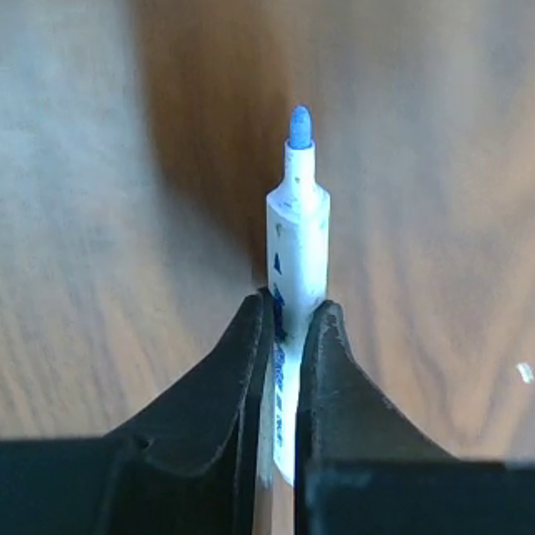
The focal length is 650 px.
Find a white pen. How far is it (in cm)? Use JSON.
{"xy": [297, 207], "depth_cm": 12.5}
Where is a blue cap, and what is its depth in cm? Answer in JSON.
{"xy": [297, 144], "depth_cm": 12.1}
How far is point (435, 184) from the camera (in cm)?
15.1
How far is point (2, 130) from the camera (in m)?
0.125
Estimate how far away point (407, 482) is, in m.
0.035
